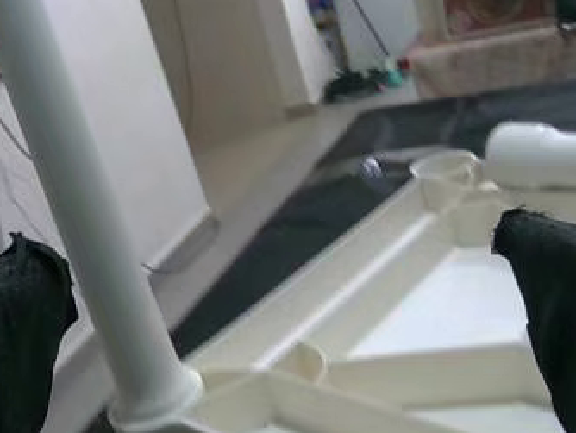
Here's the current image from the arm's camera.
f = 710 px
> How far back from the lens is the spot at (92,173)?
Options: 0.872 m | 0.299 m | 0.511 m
0.299 m
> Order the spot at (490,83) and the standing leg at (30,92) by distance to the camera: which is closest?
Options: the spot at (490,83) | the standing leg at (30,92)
the standing leg at (30,92)
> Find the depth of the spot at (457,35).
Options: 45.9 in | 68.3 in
45.9 in
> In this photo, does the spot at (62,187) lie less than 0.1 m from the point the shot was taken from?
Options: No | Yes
No
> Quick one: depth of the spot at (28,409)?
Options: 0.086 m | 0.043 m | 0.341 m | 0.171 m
0.086 m
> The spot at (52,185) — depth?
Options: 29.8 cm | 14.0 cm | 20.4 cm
29.8 cm
